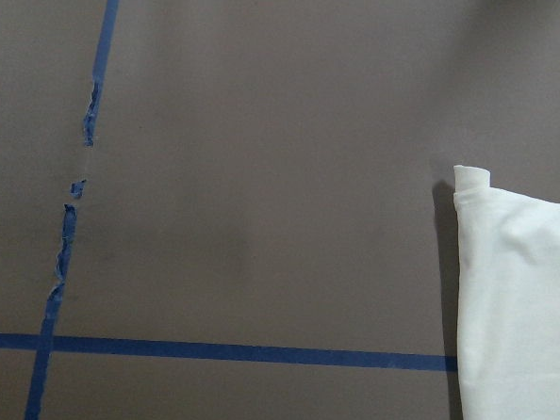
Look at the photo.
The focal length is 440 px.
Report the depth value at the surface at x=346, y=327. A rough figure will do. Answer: About 12 inches.
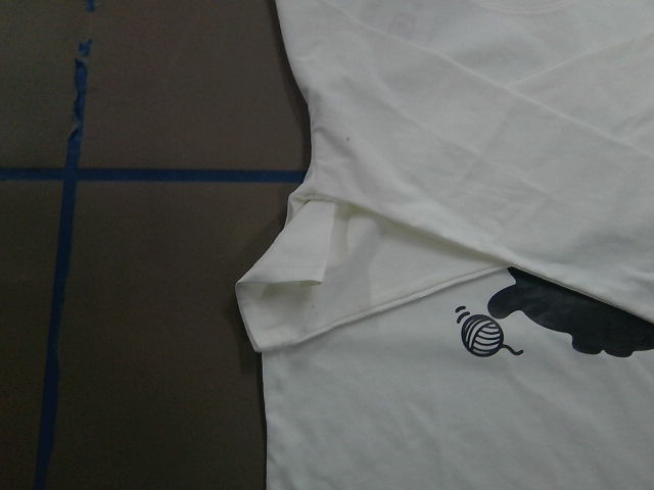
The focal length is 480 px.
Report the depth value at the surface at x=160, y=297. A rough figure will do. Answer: About 13 inches.
